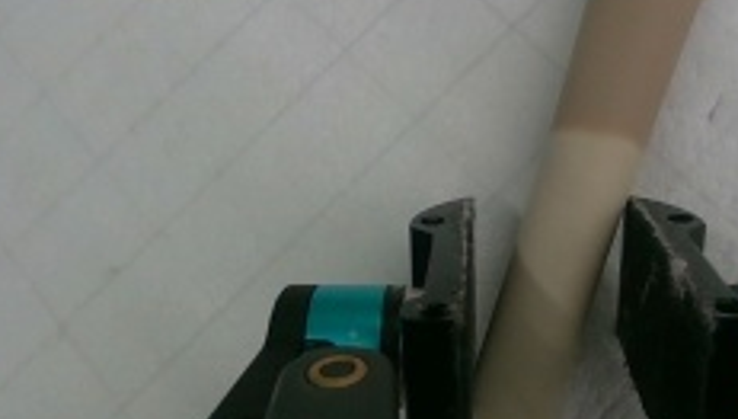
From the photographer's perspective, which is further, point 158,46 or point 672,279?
point 158,46

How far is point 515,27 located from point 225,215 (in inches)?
2.42

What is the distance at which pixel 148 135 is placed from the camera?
0.453 ft

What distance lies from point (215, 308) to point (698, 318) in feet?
0.281

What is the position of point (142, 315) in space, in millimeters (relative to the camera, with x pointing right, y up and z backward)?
(-39, -19, -130)

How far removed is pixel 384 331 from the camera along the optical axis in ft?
0.250

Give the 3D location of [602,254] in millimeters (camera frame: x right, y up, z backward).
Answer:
(31, -6, -87)

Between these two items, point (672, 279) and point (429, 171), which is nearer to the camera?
point (672, 279)

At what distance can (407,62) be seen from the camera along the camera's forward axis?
0.411 ft

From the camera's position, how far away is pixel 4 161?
0.482ft

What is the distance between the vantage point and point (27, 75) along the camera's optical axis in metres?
0.150

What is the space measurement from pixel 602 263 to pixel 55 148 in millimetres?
107

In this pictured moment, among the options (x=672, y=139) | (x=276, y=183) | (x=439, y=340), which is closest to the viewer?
(x=439, y=340)

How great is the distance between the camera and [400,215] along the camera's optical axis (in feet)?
0.392

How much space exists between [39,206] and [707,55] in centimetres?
12.4

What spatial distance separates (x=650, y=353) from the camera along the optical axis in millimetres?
78

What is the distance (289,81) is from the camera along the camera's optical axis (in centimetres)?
13.2

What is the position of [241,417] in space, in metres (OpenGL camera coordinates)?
(-0.012, -0.021, -0.071)

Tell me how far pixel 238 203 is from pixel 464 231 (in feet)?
0.189

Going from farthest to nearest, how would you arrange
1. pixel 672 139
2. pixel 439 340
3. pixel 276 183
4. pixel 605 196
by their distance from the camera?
pixel 276 183
pixel 672 139
pixel 605 196
pixel 439 340

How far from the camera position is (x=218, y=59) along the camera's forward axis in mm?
137

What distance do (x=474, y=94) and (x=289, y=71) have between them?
0.115 feet

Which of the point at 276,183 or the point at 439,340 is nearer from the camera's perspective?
the point at 439,340
